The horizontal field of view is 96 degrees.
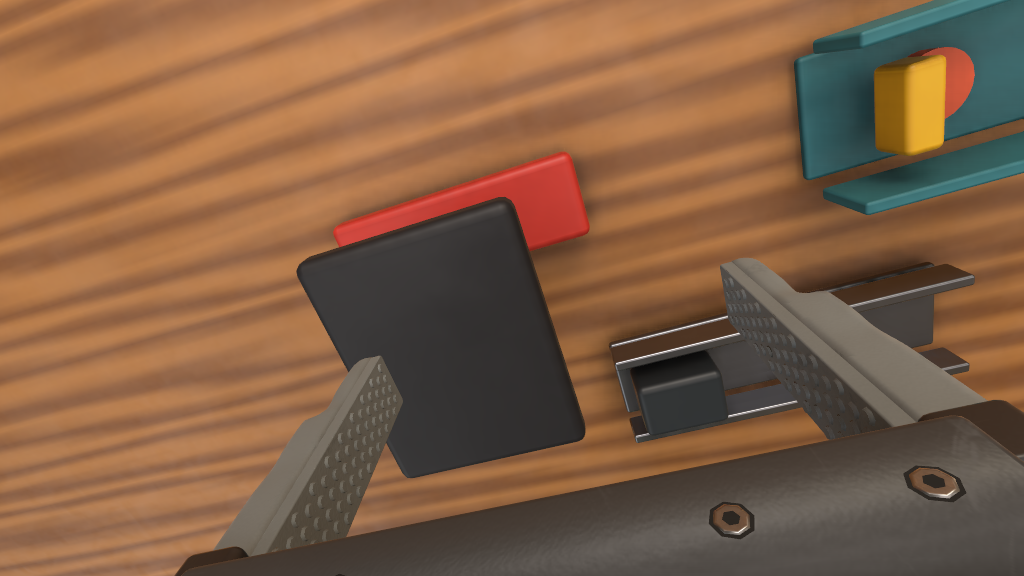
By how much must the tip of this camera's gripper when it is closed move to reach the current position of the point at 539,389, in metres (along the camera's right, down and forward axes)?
(0.002, 0.036, 0.088)

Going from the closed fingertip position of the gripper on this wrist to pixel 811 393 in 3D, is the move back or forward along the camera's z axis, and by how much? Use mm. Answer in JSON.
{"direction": "back", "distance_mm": 55}

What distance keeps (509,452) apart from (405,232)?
13.3 centimetres

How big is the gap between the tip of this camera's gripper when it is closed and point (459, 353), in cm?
9.1

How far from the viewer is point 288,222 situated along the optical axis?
0.354 m

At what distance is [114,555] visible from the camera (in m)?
0.513

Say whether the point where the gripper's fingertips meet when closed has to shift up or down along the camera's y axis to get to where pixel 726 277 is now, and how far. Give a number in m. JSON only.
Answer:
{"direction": "up", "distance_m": 0.019}

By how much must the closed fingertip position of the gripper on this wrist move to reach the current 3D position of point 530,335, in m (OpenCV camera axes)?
(-0.003, 0.007, 0.075)

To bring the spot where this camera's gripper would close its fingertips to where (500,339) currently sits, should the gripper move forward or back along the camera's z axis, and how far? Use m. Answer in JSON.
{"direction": "forward", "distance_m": 0.077}

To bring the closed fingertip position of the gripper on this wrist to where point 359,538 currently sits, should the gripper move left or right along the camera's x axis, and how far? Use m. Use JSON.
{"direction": "left", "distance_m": 0.034}

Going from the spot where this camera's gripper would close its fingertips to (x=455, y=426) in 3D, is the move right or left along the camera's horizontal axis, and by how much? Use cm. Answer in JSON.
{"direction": "left", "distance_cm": 4.2}

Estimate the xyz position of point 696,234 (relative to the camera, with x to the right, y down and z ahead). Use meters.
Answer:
(0.137, -0.040, 0.345)

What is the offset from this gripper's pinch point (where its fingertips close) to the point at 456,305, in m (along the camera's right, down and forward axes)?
(-0.038, -0.008, 0.071)

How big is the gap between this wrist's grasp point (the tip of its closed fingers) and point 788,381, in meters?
0.068

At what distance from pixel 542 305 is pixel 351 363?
10.2cm

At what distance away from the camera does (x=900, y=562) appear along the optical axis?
0.043 meters

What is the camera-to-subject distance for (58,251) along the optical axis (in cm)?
37.1

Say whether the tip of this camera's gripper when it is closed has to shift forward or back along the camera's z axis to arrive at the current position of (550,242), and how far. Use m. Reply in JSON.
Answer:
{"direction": "forward", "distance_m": 0.180}

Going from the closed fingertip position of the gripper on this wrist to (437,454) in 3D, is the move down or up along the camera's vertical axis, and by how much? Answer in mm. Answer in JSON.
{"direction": "down", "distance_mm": 77}

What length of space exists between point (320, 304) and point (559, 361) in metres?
0.121
